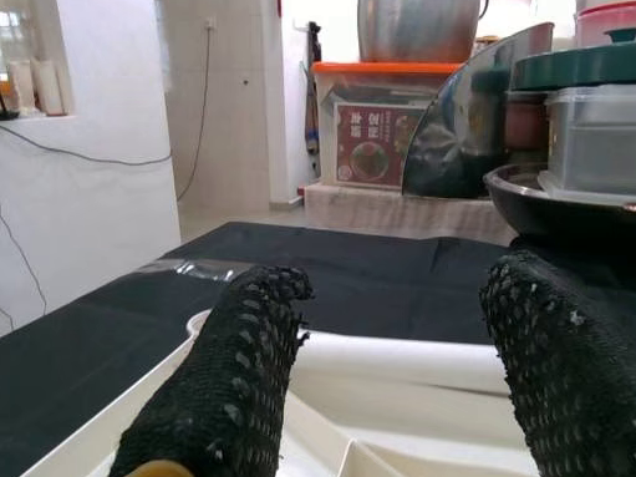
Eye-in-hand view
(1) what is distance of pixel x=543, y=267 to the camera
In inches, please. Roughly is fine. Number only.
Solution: 3
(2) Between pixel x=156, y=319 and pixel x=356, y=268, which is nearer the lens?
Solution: pixel x=156, y=319
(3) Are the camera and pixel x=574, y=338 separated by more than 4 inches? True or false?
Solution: false
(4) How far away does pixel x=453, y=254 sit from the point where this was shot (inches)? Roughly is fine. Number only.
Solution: 27
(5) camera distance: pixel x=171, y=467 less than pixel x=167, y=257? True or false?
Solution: true
